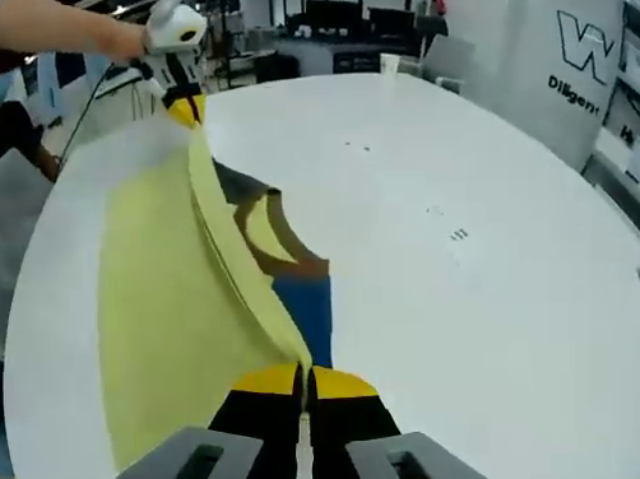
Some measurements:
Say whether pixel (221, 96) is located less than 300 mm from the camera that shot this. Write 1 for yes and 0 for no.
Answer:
0
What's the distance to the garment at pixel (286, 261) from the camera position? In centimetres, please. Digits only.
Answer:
24.6
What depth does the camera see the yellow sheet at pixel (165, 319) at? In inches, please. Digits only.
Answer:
7.9
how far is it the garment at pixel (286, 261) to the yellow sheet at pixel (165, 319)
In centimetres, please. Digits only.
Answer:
12.3
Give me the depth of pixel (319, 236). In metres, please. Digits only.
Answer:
0.276
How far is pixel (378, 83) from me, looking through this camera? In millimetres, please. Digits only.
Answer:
723
